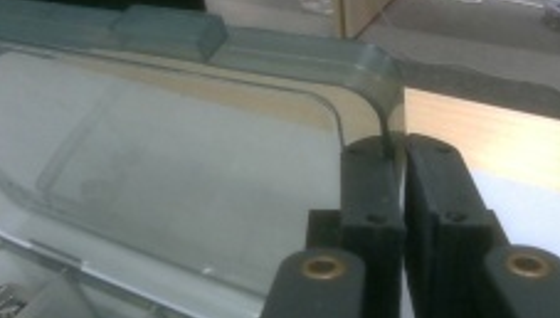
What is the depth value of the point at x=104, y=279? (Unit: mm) The depth is 238 mm.
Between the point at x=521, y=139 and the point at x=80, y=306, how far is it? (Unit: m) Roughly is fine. Around 0.28 m.
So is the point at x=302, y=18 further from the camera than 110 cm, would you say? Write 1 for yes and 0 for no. 1
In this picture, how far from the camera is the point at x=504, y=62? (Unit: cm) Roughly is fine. I'd say 159 cm.
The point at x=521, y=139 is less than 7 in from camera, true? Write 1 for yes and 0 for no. 0
